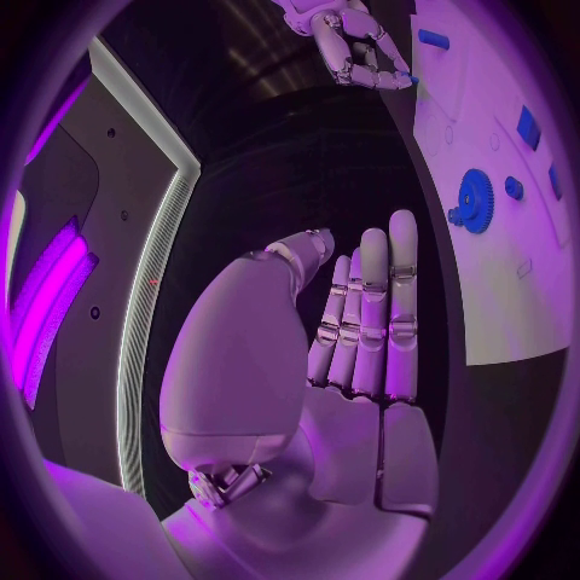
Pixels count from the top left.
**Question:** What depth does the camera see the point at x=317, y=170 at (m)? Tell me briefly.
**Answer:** 0.85 m.

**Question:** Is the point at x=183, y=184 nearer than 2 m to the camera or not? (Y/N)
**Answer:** Y.

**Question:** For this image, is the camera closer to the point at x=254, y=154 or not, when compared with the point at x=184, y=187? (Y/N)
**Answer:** Y.

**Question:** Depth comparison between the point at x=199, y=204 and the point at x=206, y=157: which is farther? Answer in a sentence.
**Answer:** I think the point at x=206, y=157.

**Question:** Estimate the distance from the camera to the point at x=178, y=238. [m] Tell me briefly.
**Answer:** 1.24 m from the camera.

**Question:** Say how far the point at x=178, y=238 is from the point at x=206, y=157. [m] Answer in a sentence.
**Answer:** It comes to 0.81 m.

